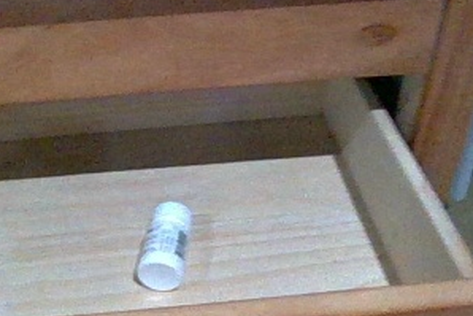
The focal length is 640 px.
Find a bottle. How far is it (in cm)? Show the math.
Pixel: (165, 243)
Edges: (145, 241), (185, 251)
Size in pixels = sqrt((185 - 145)**2 + (251 - 241)**2) = 41 px
Physical size ~ 2.6 cm
Depth = focal length * physical size / size in pixels = 640 * 2.6 / 41 = 40.6 cm
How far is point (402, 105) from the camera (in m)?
0.422
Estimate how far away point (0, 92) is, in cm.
36.5
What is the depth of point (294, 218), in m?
0.453
